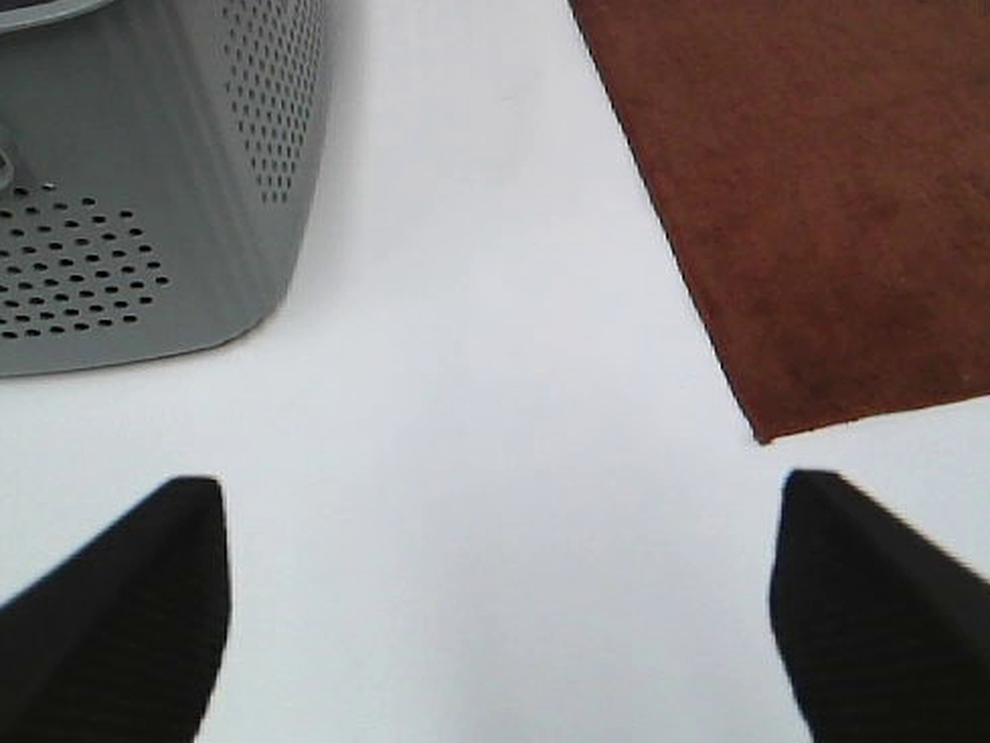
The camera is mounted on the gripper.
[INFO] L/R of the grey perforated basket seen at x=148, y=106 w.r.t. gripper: Left
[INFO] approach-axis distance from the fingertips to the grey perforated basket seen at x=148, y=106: 9.9 inches
